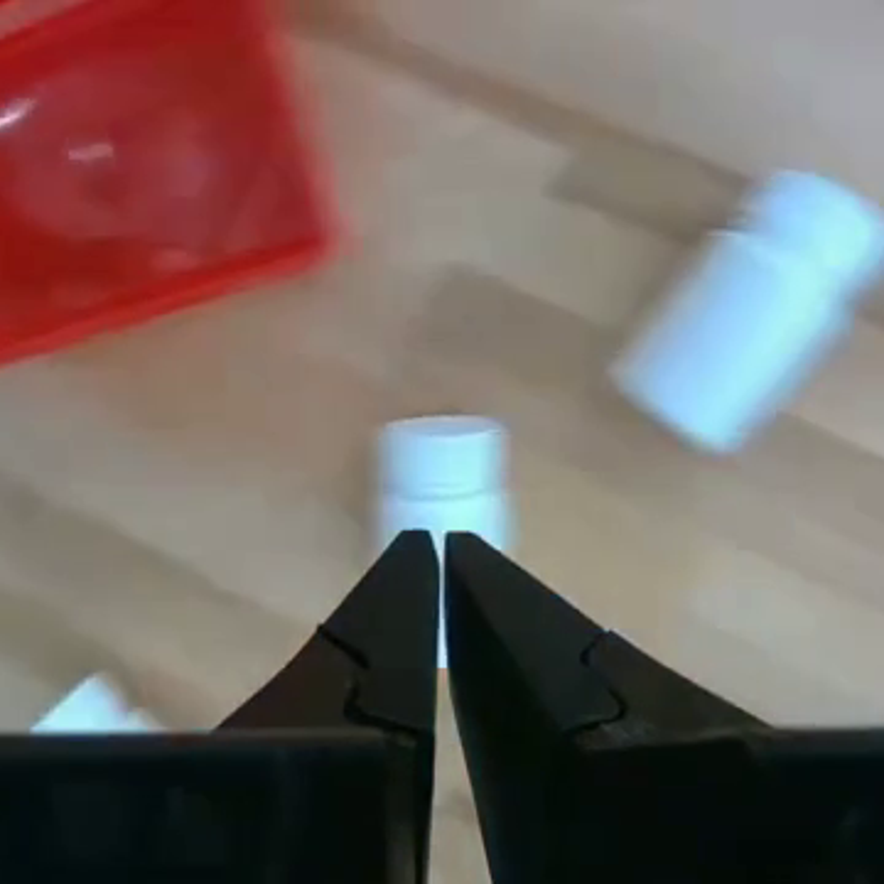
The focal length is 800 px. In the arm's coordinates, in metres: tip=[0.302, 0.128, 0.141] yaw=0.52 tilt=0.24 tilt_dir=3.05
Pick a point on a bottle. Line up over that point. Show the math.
Bottle: pixel (440, 492)
Going straight down, the gripper lands at: (505, 390)
Gap right in the image ~ -0.016 m
Gap up in the image ~ -0.024 m
Image right, in the arm's axes = (cos(yaw), sin(yaw)) = (cos(0.52), sin(0.52)) = (0.868, 0.497)
Image up, in the arm's axes = (-sin(yaw), cos(yaw)) = (-0.497, 0.868)
Move = gap right * image right + gap up * image up = -0.016 * (0.868, 0.497) + (-0.024) * (-0.497, 0.868) = (-0.002, -0.029) m
New position = tip + move = (0.302, 0.128) + (-0.002, -0.029) = (0.300, 0.099) m
Length of the move = sqrt((-0.002)**2 + (-0.029)**2) = 0.029 m
Lined up before moving (within 0.02 m)? 0.029 >= 0.02, so no
